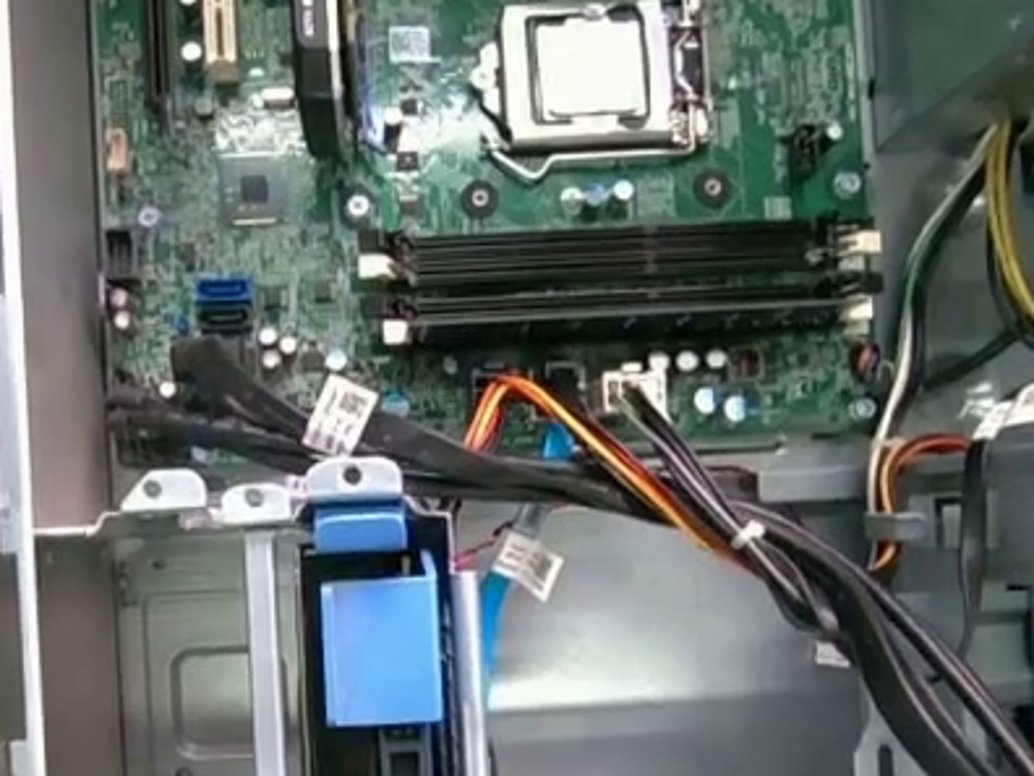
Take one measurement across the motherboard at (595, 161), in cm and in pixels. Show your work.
True size ≈ 24.6 cm
Endpoints: (100, 161), (865, 161)
Size in pixels = 865 − 100 = 765 px
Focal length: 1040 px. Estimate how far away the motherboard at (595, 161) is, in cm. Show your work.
Depth = focal length × true size / size in pixels = 1040 × 24.6 / 765 = 33.4 cm
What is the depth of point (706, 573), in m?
0.348
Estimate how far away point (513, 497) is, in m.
0.278
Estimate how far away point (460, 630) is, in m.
0.199
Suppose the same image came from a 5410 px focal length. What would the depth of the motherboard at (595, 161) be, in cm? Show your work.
Depth = focal length × true size / size in pixels = 5410 × 24.6 / 765 = 174.0 cm
